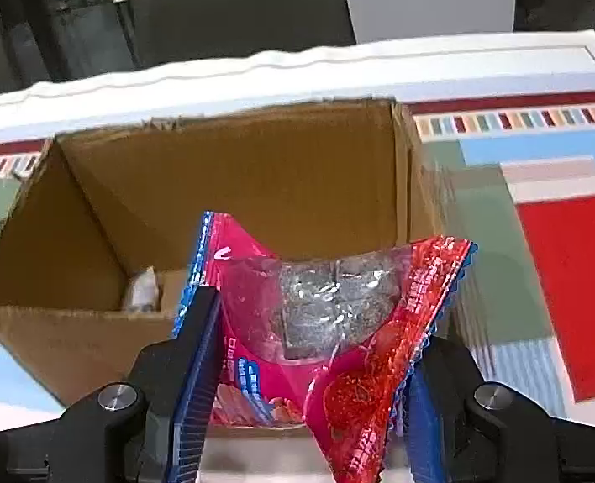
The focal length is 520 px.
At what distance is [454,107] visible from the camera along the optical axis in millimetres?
515

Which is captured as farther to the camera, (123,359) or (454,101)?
(454,101)

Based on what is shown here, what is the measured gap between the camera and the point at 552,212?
40.3 centimetres

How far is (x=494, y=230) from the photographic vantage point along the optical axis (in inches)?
15.83

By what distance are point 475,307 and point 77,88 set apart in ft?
1.936

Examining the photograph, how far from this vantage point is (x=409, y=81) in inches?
21.98

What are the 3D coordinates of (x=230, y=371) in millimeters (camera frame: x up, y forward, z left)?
(-28, 109, 14)

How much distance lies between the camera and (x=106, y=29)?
4.958 feet

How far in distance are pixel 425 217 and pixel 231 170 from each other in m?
0.138

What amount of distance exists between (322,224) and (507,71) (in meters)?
0.343

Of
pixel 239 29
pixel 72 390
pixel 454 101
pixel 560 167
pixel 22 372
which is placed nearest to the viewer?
pixel 72 390

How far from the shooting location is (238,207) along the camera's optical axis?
1.162 feet

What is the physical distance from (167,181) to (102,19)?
56.36 inches

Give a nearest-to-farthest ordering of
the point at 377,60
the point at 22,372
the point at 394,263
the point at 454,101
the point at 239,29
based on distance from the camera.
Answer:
1. the point at 394,263
2. the point at 22,372
3. the point at 454,101
4. the point at 377,60
5. the point at 239,29

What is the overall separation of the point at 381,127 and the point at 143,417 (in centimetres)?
25.8

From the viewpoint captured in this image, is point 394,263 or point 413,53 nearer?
point 394,263

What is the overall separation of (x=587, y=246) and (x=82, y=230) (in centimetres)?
38.6

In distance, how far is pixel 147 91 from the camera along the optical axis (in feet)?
2.051

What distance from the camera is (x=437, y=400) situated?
8.1cm

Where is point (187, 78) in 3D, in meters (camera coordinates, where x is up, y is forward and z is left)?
(0.205, 0.628, 0.141)

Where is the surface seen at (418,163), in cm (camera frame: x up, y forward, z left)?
(3.9, 25.8, -6.2)

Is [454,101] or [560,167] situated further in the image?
[454,101]

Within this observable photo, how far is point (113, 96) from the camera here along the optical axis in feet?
2.069
